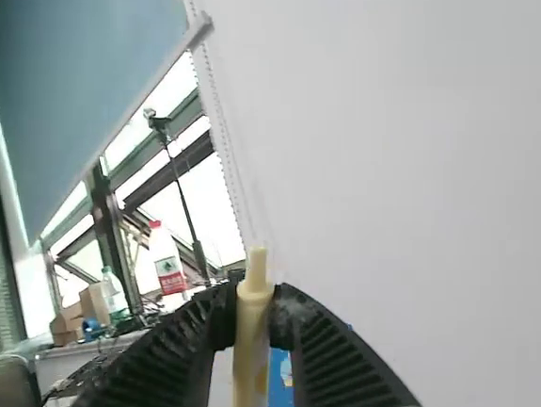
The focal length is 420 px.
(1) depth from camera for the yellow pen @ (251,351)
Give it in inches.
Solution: 5 inches
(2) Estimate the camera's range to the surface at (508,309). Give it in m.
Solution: 0.46 meters
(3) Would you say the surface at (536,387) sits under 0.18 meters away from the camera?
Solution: no
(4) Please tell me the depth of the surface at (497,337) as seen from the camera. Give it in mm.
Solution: 469 millimeters
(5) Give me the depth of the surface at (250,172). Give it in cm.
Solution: 76 centimeters
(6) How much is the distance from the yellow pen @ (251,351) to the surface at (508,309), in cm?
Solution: 44 centimeters
